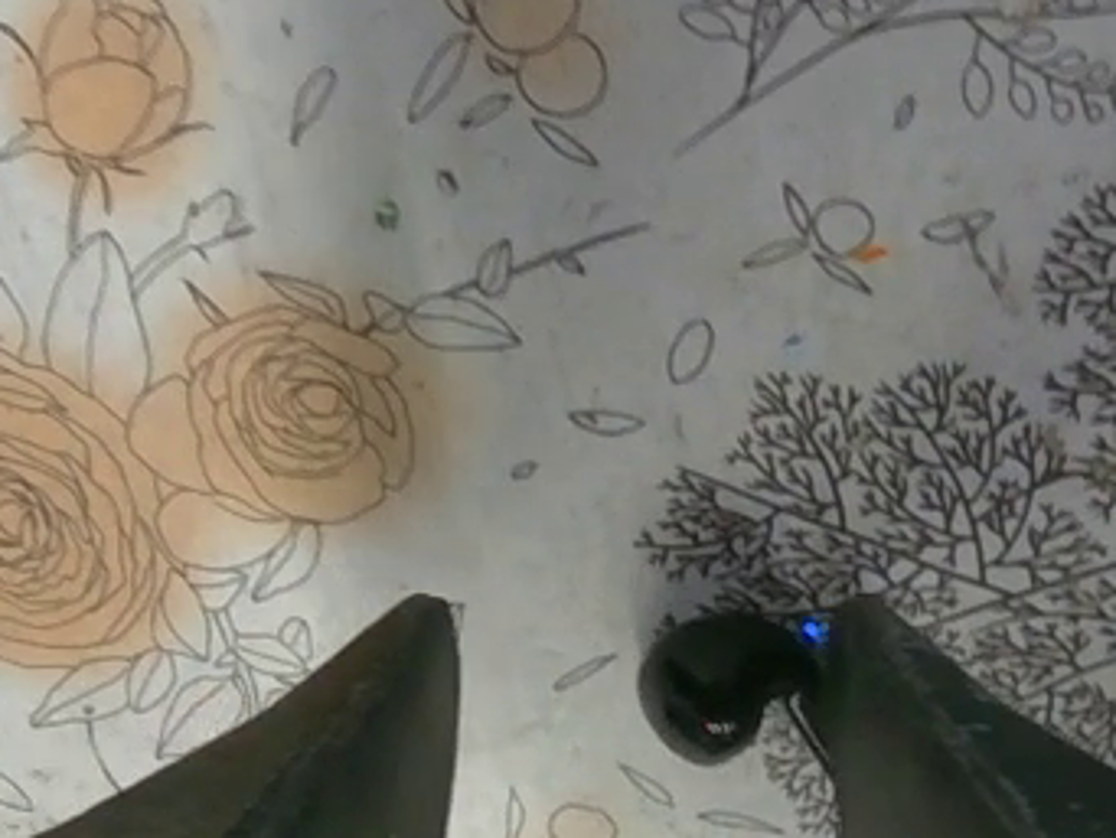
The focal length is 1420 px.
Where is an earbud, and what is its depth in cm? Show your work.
Pixel: (732, 663)
Opposite edges: (683, 623), (762, 714)
Size in the image = sqrt((762 - 683)^2 + (714 - 623)^2) = 121 px
Physical size ≈ 1.4 cm
Depth = focal length * physical size / size in the image = 1420 * 1.4 / 121 = 16.4 cm
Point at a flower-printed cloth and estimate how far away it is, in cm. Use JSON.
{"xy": [148, 154], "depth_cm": 14.6}
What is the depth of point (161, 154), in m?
0.145
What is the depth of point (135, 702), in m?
0.178
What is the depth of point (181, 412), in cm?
15.8
